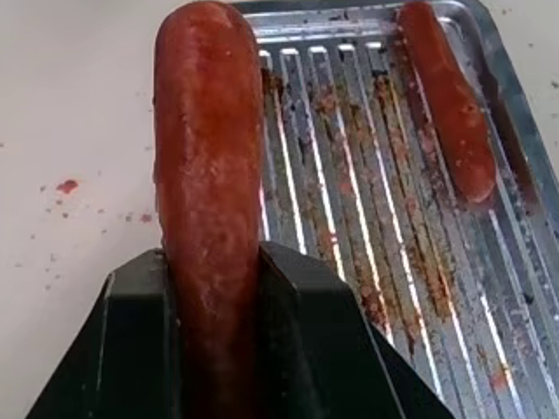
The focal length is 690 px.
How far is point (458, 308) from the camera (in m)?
0.236
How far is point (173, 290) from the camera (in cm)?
8.8
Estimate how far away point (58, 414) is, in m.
0.066
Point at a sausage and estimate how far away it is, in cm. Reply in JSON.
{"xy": [456, 114], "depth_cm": 25.4}
